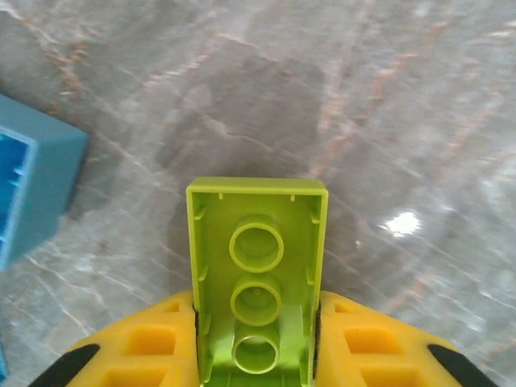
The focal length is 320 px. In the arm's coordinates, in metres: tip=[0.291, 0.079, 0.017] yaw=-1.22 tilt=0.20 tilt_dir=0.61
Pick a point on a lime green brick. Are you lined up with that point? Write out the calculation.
Lime green brick: pixel (256, 230)
Where the gripper would land: (262, 309)
Offset right in the image ~ -0.002 m
Offset up in the image ~ 0.027 m
Image right, in the arm's axes = (cos(yaw), sin(yaw)) = (cos(-1.22), sin(-1.22)) = (0.344, -0.939)
Image up, in the arm's axes = (-sin(yaw), cos(yaw)) = (0.939, 0.344)
Move = offset right * image right + offset up * image up = -0.002 * (0.344, -0.939) + 0.027 * (0.939, 0.344) = (0.025, 0.011) m
Goal = tip + move = (0.291, 0.079) + (0.025, 0.011) = (0.316, 0.090) m
Length of the move = sqrt(0.025**2 + 0.011**2) = 0.027 m
Lined up (within 0.02 m)? 0.027 >= 0.02, so no
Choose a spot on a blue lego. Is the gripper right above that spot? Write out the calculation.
Blue lego: pixel (42, 148)
Where the gripper would land: (262, 309)
Offset right in the image ~ -0.044 m
Offset up in the image ~ 0.050 m
Image right, in the arm's axes = (cos(yaw), sin(yaw)) = (cos(-1.22), sin(-1.22)) = (0.344, -0.939)
Image up, in the arm's axes = (-sin(yaw), cos(yaw)) = (0.939, 0.344)
Move = offset right * image right + offset up * image up = -0.044 * (0.344, -0.939) + 0.050 * (0.939, 0.344) = (0.032, 0.059) m
Goal = tip + move = (0.291, 0.079) + (0.032, 0.059) = (0.323, 0.138) m
Length of the move = sqrt(0.032**2 + 0.059**2) = 0.067 m
Lined up (within 0.02 m)? 0.067 >= 0.02, so no
